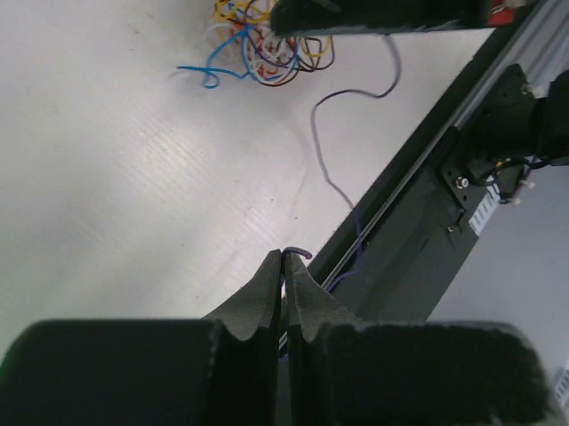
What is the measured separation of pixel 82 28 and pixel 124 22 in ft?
0.089

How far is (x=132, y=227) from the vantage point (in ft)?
0.828

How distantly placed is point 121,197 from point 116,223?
0.74 inches

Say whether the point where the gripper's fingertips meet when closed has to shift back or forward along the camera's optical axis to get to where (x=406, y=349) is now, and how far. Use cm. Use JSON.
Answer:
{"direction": "back", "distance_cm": 11.8}

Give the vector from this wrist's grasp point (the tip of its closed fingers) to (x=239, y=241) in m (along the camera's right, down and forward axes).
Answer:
(-0.038, 0.002, 0.143)

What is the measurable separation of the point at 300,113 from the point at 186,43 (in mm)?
108

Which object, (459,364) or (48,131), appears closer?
(459,364)

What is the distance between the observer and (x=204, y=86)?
269 millimetres

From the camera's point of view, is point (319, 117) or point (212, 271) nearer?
point (212, 271)

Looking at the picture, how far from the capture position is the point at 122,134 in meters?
0.245

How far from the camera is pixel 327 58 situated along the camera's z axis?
1.043 ft

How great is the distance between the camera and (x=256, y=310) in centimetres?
8.4

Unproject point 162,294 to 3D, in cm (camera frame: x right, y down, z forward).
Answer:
(-9.5, 5.8, 26.6)

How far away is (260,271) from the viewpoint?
4.62 inches

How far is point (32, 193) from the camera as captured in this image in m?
0.223

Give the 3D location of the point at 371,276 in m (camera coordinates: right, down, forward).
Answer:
(0.087, 0.060, 0.361)

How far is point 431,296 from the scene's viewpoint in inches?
15.83

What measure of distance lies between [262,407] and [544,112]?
0.402 m

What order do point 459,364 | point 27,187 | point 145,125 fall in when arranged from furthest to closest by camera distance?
point 145,125 > point 27,187 > point 459,364

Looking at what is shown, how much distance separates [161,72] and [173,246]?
12.9 centimetres

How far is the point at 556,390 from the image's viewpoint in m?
0.559

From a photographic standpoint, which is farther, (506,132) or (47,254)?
(506,132)

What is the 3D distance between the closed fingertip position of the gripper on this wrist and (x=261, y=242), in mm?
154

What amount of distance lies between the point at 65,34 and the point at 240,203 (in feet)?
0.540

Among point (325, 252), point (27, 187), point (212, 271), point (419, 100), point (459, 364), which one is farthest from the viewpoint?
point (419, 100)

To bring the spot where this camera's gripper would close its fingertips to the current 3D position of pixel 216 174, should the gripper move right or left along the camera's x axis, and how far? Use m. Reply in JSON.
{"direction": "left", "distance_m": 0.054}

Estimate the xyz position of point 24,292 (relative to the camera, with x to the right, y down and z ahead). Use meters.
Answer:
(-0.171, 0.048, 0.225)
